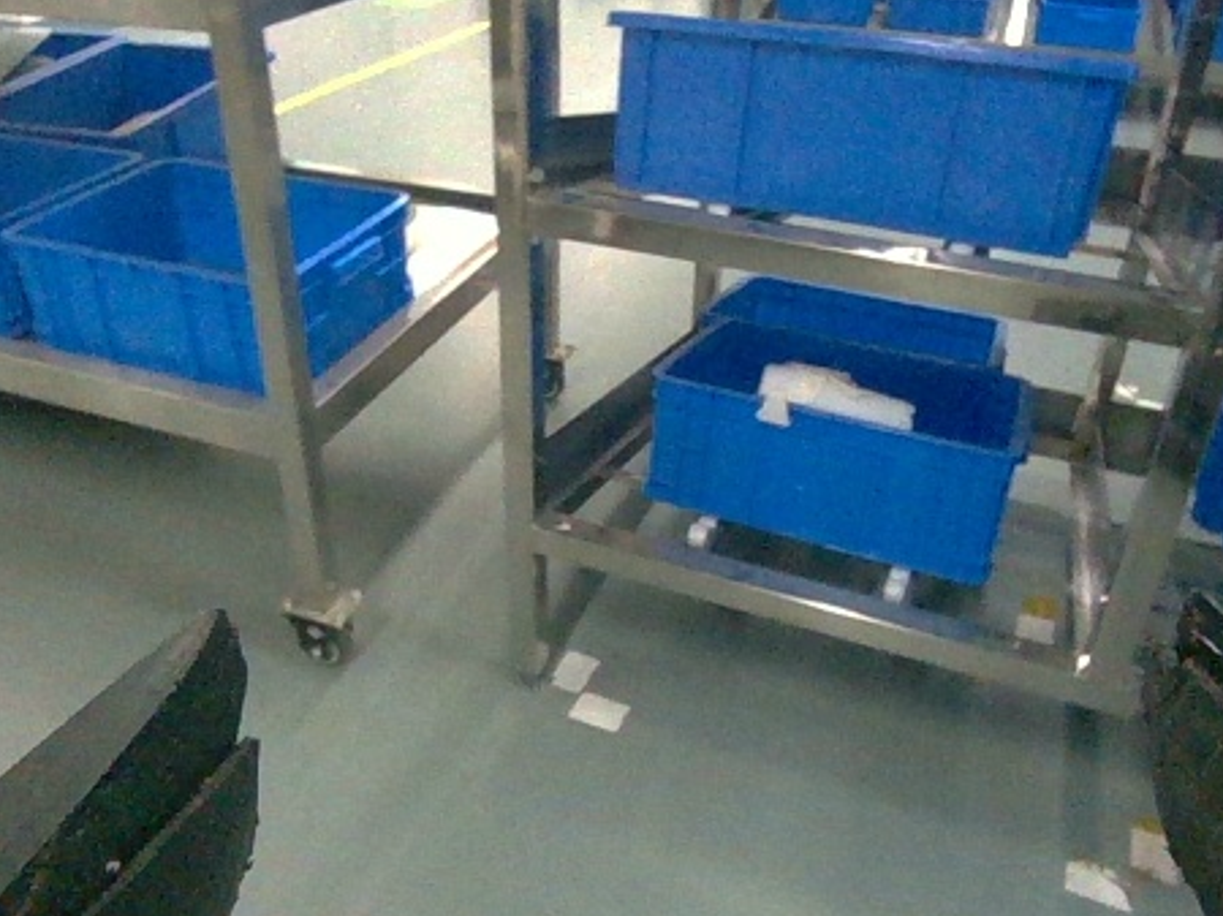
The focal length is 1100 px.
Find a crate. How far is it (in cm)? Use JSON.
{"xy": [917, 498], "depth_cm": 124.0}
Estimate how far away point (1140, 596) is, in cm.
105.6
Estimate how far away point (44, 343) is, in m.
1.471
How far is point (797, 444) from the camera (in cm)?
127.2
